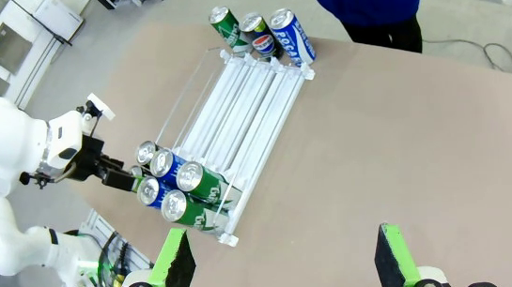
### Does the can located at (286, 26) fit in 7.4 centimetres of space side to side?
Yes

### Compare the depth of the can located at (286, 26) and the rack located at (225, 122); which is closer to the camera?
can

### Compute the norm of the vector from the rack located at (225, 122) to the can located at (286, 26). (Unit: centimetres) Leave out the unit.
24.5

